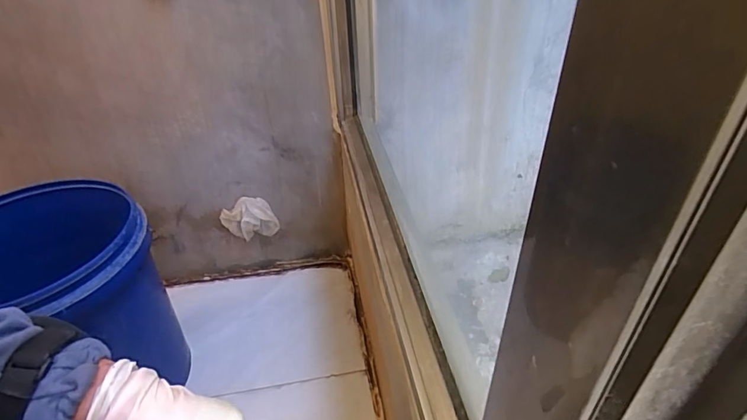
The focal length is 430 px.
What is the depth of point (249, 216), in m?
0.944
